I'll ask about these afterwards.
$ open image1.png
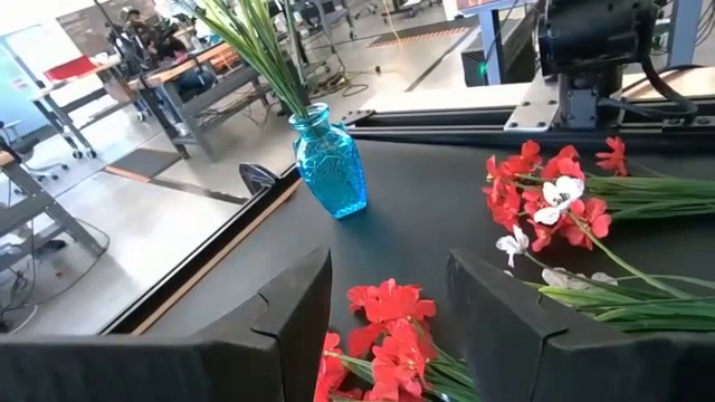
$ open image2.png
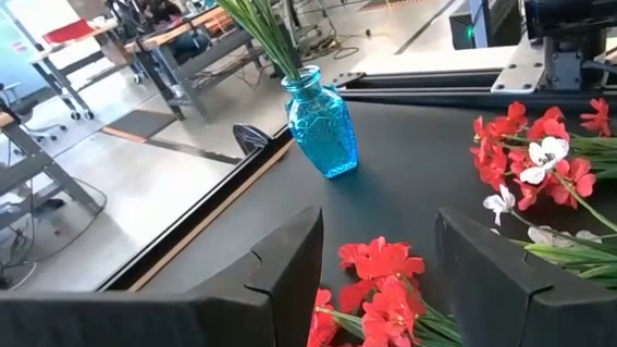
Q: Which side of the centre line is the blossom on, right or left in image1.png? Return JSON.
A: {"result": "right"}
